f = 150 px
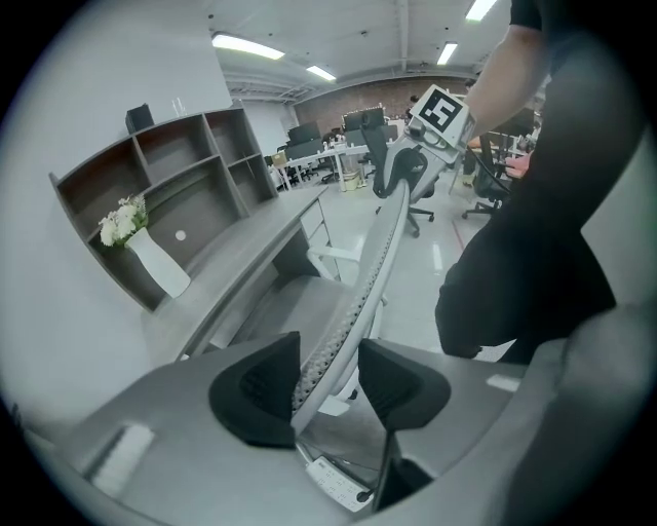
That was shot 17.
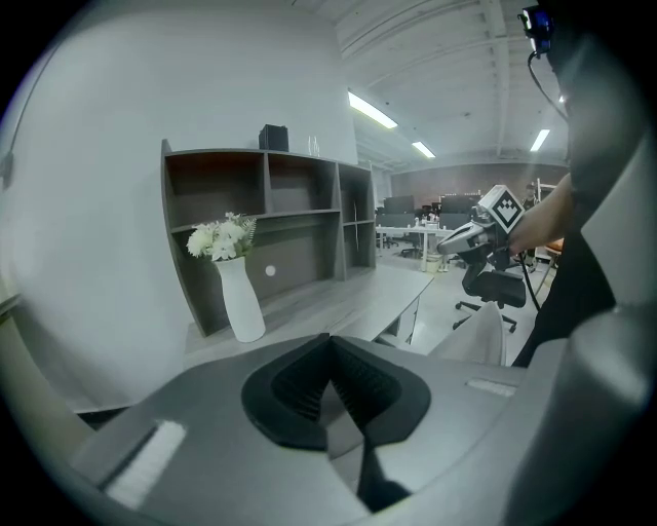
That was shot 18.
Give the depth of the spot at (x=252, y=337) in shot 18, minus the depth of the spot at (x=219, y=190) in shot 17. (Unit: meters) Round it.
-0.29m
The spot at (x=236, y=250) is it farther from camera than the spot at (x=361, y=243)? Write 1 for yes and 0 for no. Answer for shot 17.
0
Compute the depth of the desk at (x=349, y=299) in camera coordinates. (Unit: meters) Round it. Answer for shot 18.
approx. 0.59m
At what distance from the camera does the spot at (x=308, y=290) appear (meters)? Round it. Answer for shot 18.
approx. 0.70m
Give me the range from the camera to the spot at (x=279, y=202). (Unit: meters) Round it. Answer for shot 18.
approx. 0.62m
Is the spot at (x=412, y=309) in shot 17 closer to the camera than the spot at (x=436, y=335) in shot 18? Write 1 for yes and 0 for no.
1
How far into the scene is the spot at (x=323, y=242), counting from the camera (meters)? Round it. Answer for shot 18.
approx. 0.81m
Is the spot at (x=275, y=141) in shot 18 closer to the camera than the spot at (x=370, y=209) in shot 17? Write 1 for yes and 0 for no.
1
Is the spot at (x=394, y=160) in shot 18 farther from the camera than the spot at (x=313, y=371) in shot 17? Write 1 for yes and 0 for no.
1
